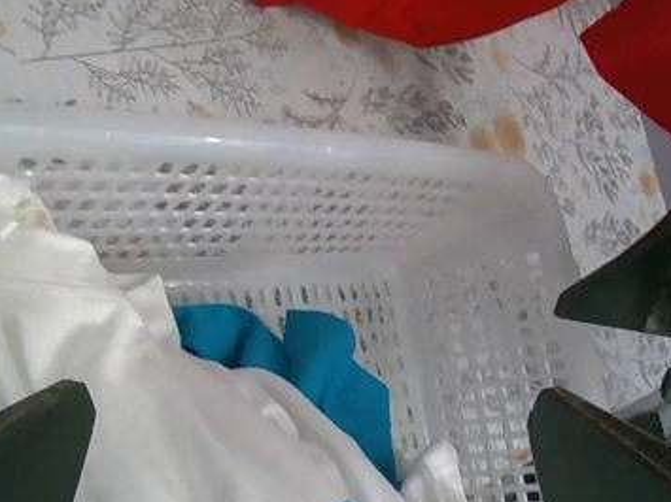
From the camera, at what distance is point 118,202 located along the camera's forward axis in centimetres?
29.2

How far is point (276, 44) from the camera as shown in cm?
46.1

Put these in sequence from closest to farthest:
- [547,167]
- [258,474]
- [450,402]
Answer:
1. [258,474]
2. [450,402]
3. [547,167]

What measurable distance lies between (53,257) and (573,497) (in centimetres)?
18.3

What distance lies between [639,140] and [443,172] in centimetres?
47.1

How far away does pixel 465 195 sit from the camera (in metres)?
0.407

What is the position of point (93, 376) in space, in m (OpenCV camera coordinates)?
(-0.079, 0.041, 0.235)

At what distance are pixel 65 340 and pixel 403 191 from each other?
194 mm

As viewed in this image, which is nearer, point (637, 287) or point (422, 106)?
point (637, 287)

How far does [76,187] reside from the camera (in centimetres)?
27.1

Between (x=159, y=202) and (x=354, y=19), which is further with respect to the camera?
(x=354, y=19)

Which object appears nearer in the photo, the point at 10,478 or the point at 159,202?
the point at 10,478

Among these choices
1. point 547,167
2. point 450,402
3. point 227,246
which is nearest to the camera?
point 227,246

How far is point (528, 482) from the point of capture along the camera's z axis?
16.75 inches

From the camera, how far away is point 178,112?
40.2cm

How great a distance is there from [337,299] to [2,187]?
0.233 meters

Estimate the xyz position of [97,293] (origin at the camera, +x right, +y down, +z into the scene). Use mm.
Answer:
(-81, 15, 248)

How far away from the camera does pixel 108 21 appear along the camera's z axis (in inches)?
15.22

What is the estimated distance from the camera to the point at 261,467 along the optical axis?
0.777ft

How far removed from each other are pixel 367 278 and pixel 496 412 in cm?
11.3

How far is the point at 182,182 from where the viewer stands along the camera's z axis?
0.291m

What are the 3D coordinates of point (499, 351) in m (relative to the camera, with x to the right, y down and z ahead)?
(0.098, 0.061, 0.438)

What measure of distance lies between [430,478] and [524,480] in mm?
127
